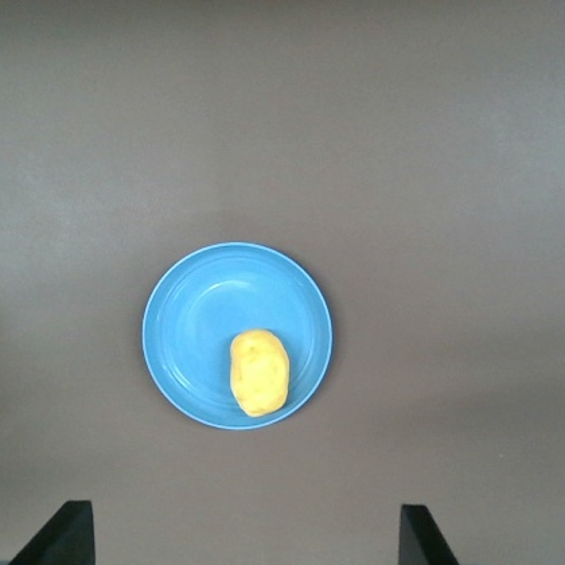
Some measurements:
For horizontal alignment with the stationary gripper, must the plate @ (189, 336) be moved to the left? Write 1 for yes and 0 for no. -> 0
Given a maximum fingertip travel of 20 cm, is the potato within reach of the gripper? Write 1 for yes and 0 for no. -> 0
